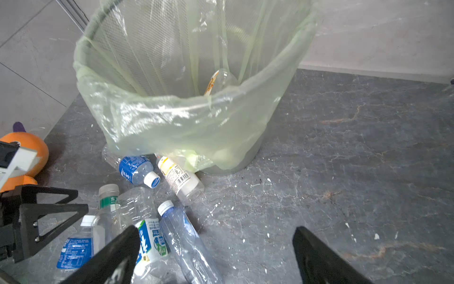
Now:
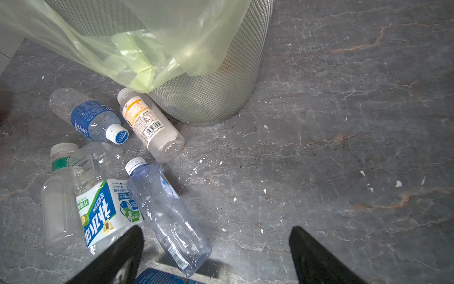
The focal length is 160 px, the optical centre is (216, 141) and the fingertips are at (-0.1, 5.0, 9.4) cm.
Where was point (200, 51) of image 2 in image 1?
[228, 155]
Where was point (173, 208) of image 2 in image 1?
[195, 246]
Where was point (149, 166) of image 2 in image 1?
[177, 209]
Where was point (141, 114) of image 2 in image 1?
[174, 167]
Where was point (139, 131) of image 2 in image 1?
[171, 180]
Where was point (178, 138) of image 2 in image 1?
[200, 187]
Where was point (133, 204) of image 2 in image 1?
[161, 239]
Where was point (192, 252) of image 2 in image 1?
out of view
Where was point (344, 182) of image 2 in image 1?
[332, 231]
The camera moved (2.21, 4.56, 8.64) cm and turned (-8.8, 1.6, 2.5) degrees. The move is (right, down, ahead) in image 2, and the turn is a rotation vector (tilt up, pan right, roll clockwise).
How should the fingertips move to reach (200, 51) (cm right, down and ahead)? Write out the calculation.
Same point in image 1: (228, 155)
Lens distortion: small, but non-square pixels can throw off triangulation
Depth by eye ≈ 10.5 cm
Right of the camera ≈ -1.0 cm
Down from the camera ≈ -5.6 cm
Offset = (right, down, depth) − fingertips = (-1.0, -5.6, 10.5) − (-0.1, 5.0, 9.4) = (-0.9, -10.6, 1.1) cm
If I closed now, would that point be between the fingertips? no
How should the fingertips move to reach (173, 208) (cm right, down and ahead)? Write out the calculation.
Same point in image 1: (195, 246)
Lens distortion: small
Without the rotation = (195, 246) rotated by (8.8, -1.6, -2.5) degrees = (196, 215)
Parallax in x = 196 − 173 = 23 px
Pixels from centre = 196 − 216 = -20 px
Depth = (focal length × move right − pixels from centre × move ahead) ÷ parallax = (160 × 2.21 − (-20) × 8.64) ÷ 23 = (353.6 − (-172.8)) ÷ 23 = 526.4 ÷ 23 = 22.9 cm
Right of the camera ≈ -6.2 cm
Down from the camera ≈ 9.0 cm
Offset = (right, down, depth) − fingertips = (-6.2, 9.0, 22.9) − (-0.1, 5.0, 9.4) = (-6.1, 4.0, 13.5) cm
If I closed now, would that point be between the fingertips? no
